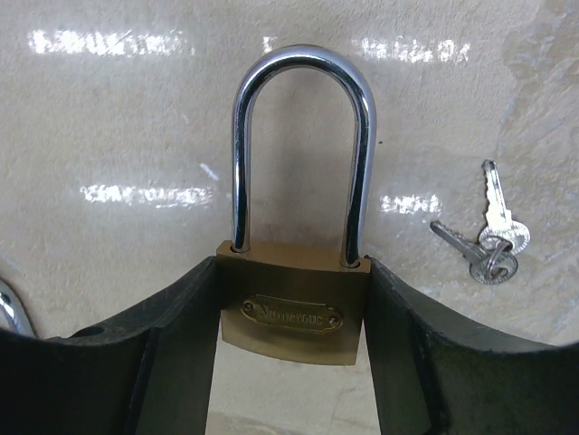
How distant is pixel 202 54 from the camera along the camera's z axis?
0.433ft

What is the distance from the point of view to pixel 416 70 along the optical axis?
0.430 ft

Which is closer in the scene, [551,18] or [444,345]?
[444,345]

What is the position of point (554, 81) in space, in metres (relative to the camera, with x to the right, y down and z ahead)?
(0.096, -0.053, 0.131)

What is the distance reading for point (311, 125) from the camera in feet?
0.462

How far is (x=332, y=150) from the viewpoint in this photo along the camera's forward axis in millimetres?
144

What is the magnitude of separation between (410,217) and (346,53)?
72mm

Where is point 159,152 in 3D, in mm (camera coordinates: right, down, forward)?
(-57, -29, 147)

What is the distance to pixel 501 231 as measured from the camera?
0.155 metres

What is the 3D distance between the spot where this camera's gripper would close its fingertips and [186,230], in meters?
0.052

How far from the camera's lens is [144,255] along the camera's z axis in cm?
16.7

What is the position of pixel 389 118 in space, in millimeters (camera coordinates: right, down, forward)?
(36, -41, 139)

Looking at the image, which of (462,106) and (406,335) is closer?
(406,335)

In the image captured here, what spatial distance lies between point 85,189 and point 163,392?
0.113 m

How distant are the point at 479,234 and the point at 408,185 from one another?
4.0 cm

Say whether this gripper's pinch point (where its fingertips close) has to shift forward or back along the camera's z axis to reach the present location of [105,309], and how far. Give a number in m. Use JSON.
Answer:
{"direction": "forward", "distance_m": 0.032}

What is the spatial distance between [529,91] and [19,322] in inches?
10.22

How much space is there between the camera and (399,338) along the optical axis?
0.089 m

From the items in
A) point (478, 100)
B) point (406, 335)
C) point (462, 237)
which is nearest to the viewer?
point (406, 335)

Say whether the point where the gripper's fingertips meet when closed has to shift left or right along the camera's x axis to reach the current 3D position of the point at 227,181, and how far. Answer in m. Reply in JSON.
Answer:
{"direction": "left", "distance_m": 0.028}

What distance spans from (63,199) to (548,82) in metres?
0.204

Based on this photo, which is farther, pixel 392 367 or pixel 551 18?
pixel 551 18

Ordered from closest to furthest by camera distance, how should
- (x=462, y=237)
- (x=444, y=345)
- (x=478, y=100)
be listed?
(x=444, y=345)
(x=478, y=100)
(x=462, y=237)

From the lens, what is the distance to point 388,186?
0.149 m

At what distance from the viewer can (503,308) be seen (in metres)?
0.172

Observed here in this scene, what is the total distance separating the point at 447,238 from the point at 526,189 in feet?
0.122

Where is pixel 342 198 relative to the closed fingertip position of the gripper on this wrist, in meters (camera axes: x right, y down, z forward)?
(0.021, -0.029, 0.003)
